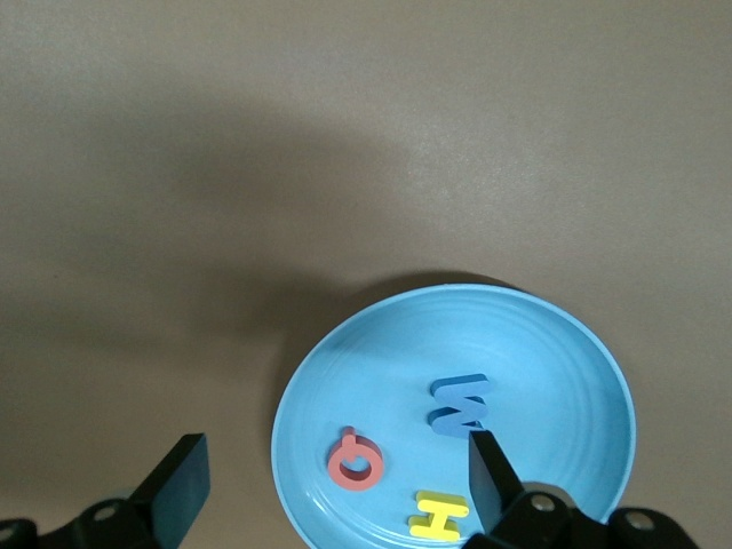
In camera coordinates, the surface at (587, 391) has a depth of 24.6 cm.
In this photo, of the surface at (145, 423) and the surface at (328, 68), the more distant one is the surface at (145, 423).
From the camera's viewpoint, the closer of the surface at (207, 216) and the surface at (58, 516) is the surface at (207, 216).
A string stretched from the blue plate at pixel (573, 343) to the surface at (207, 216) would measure 20.3 cm.
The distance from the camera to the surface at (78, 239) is 23.2 cm.
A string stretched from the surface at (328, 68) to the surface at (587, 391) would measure 22.0 cm.
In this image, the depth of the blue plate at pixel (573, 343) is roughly 23.3 cm.
